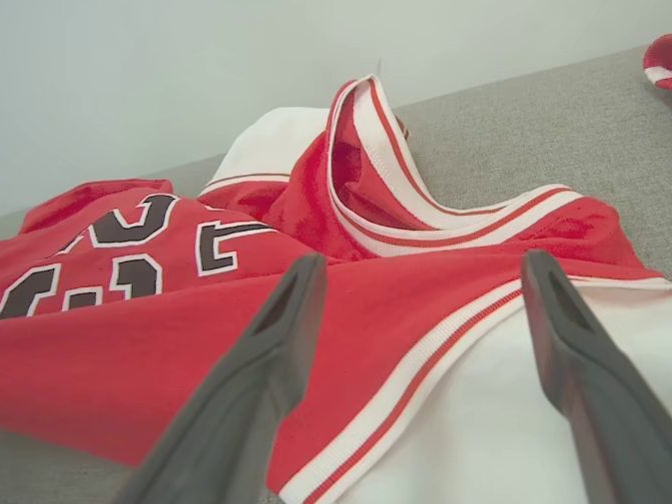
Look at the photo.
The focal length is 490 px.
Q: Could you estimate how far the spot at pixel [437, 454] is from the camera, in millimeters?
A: 164 mm
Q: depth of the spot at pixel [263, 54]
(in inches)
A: 23.9 in
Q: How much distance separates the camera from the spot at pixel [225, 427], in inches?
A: 2.9 in
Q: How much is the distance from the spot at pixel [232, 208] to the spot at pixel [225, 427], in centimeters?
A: 24.1 cm
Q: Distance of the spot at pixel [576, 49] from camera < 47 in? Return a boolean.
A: true
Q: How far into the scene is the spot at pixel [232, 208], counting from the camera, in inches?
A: 12.0 in
